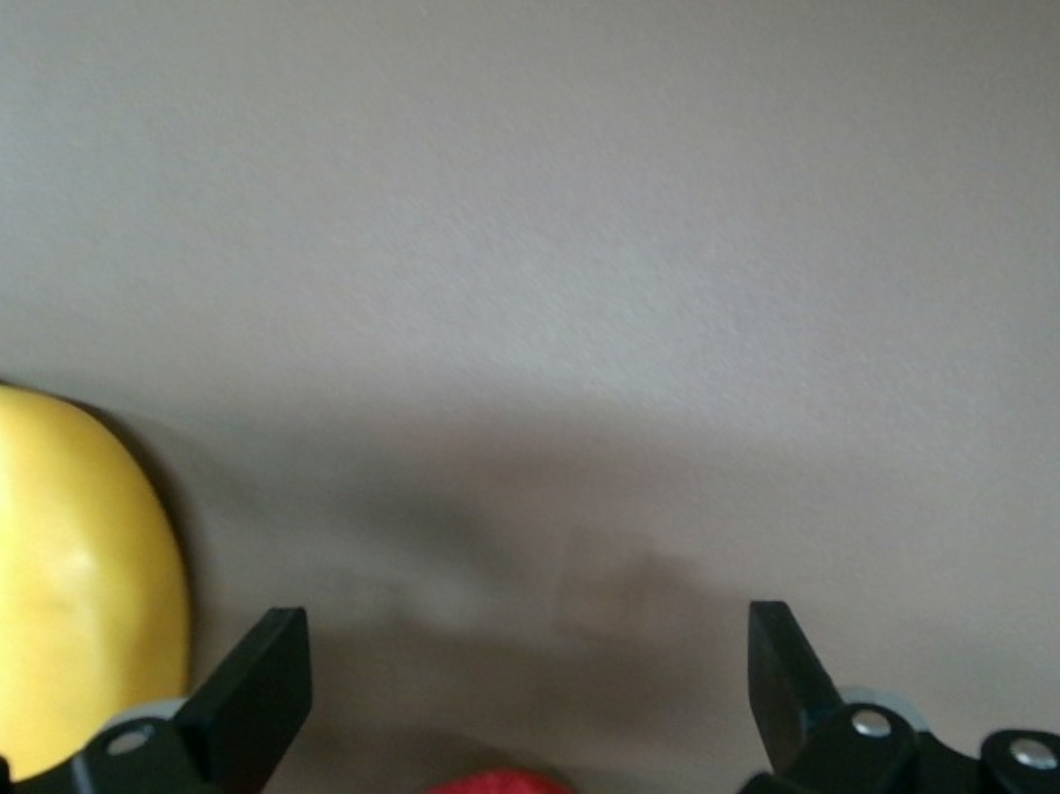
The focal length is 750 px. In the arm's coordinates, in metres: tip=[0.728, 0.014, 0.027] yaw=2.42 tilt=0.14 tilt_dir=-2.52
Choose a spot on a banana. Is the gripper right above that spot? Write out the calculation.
Banana: pixel (66, 544)
Going straight down, the gripper lands at: (538, 580)
Gap right in the picture ≈ -0.105 m
Gap up in the picture ≈ 0.019 m
Picture right, in the arm's axes = (cos(yaw), sin(yaw)) = (cos(2.42), sin(2.42)) = (-0.751, 0.661)
Picture up, in the arm's axes = (-sin(yaw), cos(yaw)) = (-0.661, -0.751)
Move = gap right * picture right + gap up * picture up = -0.105 * (-0.751, 0.661) + 0.019 * (-0.661, -0.751) = (0.066, -0.084) m
Target = tip + move = (0.728, 0.014) + (0.066, -0.084) = (0.794, -0.070) m
Distance to move = sqrt(0.066^2 + (-0.084)^2) = 0.107 m
Lined up (within 0.02 m)? 0.107 >= 0.02, so no
